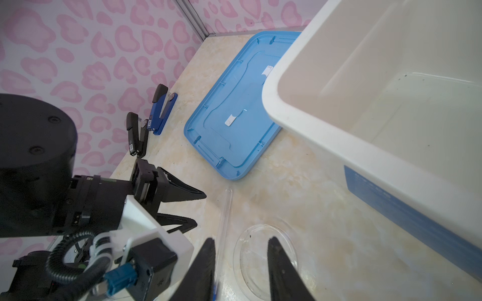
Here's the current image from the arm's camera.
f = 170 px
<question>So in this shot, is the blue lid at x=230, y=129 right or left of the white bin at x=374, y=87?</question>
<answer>left</answer>
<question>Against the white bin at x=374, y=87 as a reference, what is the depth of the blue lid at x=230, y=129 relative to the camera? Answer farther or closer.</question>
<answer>farther</answer>
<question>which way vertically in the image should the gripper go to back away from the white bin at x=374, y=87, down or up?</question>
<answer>down</answer>
